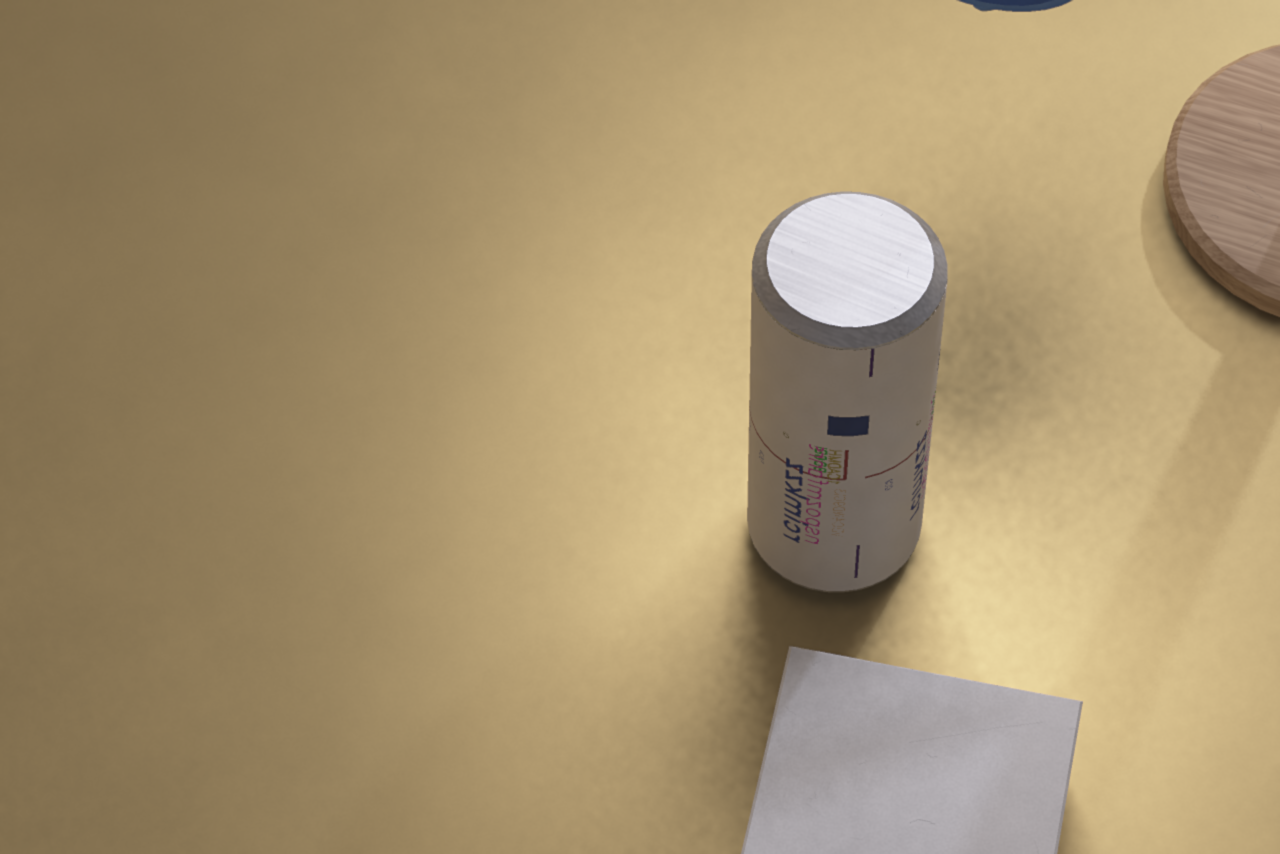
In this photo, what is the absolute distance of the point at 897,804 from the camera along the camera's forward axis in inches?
33.80

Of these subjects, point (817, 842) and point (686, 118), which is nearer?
point (817, 842)

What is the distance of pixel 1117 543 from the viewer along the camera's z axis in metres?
0.958

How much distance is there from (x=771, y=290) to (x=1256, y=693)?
0.202 metres

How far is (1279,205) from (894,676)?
0.768ft

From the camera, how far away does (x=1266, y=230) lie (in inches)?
39.62

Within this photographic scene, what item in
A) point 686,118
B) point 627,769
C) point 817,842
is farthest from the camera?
point 686,118

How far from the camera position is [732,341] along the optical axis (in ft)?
3.291

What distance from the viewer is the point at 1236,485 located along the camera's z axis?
969 mm

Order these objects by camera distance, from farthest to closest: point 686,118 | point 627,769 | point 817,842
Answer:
1. point 686,118
2. point 627,769
3. point 817,842

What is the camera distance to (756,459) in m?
0.915

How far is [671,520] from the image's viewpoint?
966mm

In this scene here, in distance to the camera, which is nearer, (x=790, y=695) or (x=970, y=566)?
(x=790, y=695)

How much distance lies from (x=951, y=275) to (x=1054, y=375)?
1.96 inches

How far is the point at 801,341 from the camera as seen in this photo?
0.845m

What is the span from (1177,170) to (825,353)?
0.224 m

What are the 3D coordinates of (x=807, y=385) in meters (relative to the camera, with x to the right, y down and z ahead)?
(0.046, -0.011, 0.860)

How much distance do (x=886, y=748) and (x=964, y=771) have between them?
0.022 metres

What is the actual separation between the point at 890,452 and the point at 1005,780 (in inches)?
3.84

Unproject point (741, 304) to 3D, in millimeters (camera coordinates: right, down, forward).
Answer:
(32, -39, 1011)

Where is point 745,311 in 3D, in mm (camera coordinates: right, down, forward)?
(34, -37, 1009)

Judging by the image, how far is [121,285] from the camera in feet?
3.346

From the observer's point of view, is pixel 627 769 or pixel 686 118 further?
pixel 686 118
